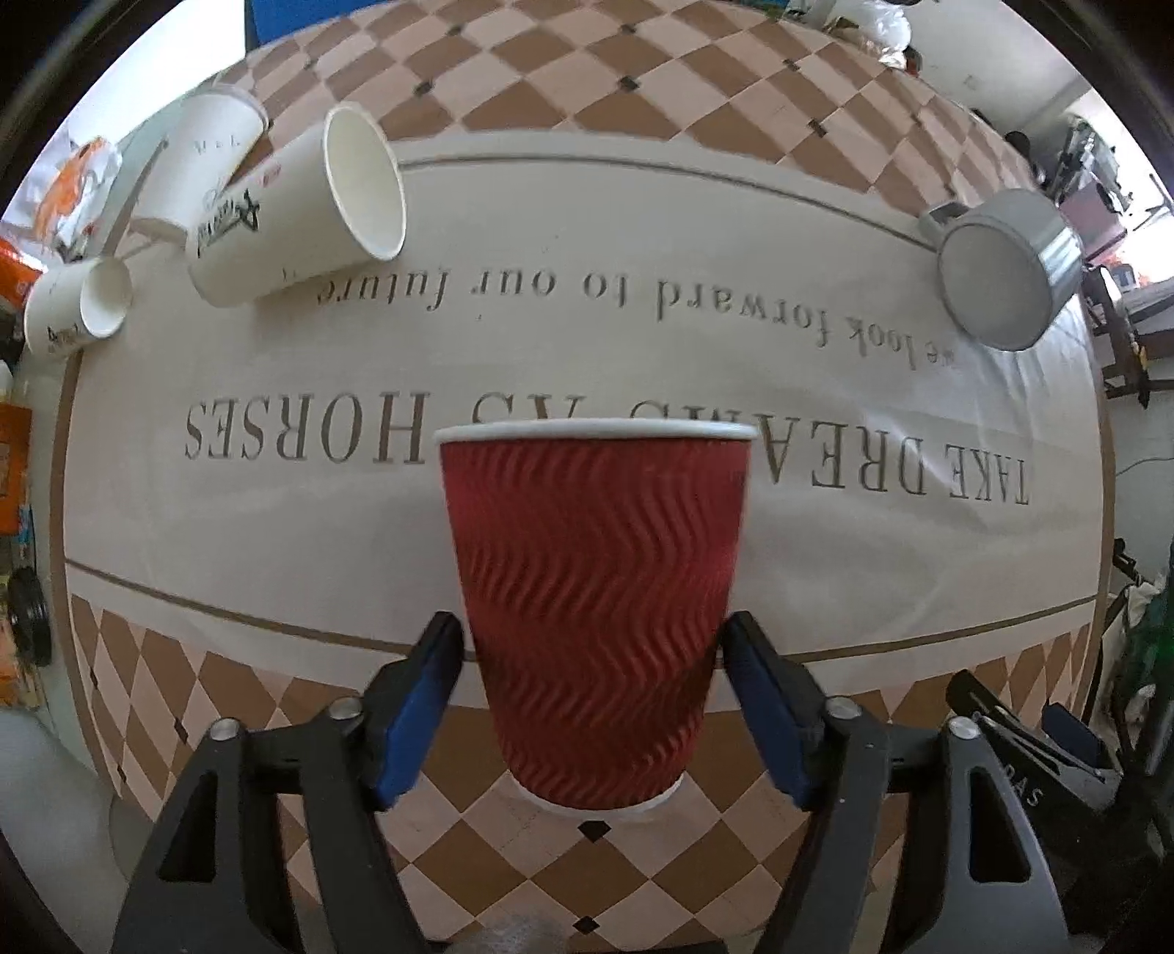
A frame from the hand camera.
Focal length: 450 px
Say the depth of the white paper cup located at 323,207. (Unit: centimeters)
11.0 cm from the camera.
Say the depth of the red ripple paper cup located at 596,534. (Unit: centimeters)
8.2 cm from the camera.
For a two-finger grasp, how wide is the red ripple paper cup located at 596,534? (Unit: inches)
Roughly 2.4 in.
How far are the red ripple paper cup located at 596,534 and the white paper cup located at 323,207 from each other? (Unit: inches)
Around 5.6 in, point to point.
